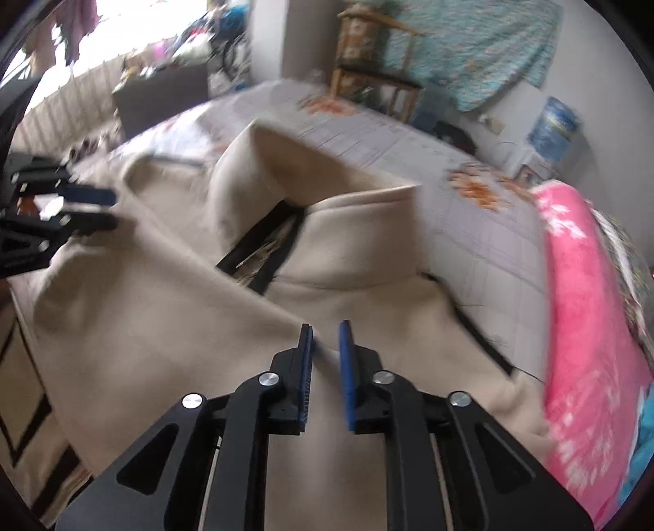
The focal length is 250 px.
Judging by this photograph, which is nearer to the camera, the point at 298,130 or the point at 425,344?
the point at 425,344

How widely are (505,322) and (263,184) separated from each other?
8.64 inches

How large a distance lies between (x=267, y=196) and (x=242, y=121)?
8.85 inches

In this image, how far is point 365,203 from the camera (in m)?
0.139

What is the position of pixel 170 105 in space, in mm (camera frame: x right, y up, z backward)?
(-831, 892, -952)

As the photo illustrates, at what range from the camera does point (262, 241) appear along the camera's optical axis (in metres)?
0.173

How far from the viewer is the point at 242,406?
0.062 metres

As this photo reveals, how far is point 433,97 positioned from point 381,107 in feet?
1.269

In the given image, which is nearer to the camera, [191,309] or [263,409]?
[263,409]

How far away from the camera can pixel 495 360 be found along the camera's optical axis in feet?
0.471

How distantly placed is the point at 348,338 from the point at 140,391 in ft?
0.406

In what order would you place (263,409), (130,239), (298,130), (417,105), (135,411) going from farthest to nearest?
(417,105), (298,130), (130,239), (135,411), (263,409)

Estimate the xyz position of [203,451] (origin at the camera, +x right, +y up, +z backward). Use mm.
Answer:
(-35, -52, -52)

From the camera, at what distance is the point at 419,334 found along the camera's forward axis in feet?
0.517

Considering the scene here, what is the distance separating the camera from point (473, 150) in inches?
43.41

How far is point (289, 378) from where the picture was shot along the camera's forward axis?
8.1 centimetres

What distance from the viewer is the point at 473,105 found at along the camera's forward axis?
3.640ft
